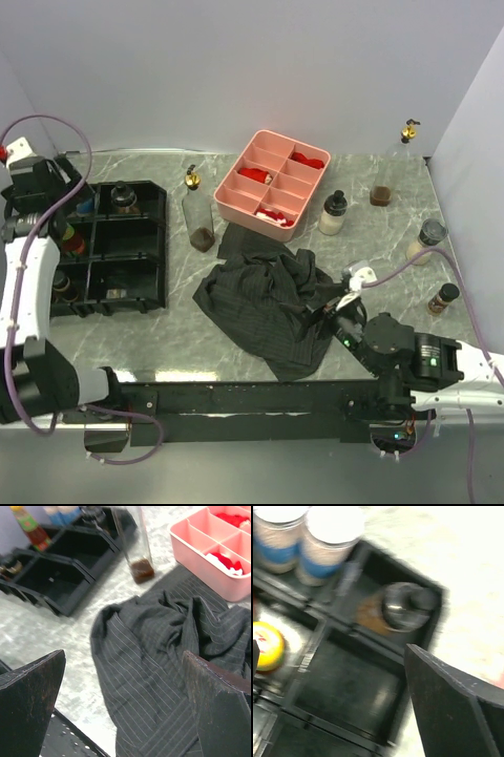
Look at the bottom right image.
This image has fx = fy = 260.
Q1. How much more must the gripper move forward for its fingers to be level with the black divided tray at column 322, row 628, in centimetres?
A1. ~10.7 cm

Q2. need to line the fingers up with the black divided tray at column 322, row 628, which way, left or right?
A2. left

